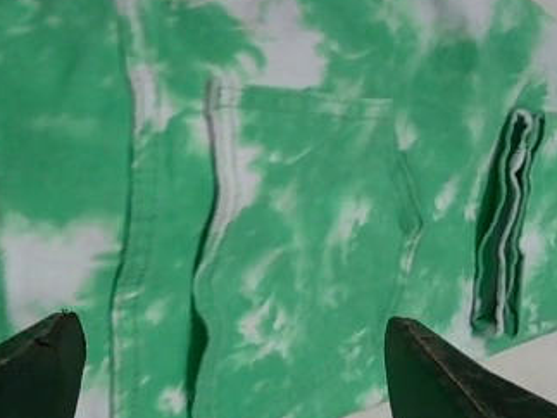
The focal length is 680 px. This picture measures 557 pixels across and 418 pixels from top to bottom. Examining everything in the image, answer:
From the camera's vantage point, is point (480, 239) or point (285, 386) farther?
point (480, 239)

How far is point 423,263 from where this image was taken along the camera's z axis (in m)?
0.391

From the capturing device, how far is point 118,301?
0.237 metres

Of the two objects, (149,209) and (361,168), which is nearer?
(149,209)

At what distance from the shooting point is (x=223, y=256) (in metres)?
0.273

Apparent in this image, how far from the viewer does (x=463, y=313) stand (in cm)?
43.0

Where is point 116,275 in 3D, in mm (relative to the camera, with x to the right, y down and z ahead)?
(-57, 23, 235)

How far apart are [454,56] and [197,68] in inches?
6.57

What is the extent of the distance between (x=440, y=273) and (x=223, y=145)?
202 millimetres

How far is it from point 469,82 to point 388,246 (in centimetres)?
9.9

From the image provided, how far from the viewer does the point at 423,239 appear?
38.7 cm

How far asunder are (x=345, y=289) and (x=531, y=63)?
18.9 cm

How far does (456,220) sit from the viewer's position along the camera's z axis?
1.337 feet

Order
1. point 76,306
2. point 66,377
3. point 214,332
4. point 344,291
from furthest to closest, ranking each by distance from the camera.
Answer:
point 344,291 → point 214,332 → point 76,306 → point 66,377

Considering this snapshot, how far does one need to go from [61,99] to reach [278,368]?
0.540ft

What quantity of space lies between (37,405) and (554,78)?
41.8 centimetres

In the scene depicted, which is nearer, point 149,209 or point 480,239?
point 149,209

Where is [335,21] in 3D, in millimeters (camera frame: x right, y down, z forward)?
(24, -79, 296)

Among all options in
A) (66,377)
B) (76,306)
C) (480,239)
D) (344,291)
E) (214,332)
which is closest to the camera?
(66,377)

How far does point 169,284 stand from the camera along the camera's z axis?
254 millimetres

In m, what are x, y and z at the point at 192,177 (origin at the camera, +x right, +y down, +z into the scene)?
(-0.032, -0.011, 0.250)

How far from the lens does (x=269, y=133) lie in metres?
0.278

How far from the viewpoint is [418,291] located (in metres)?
0.390
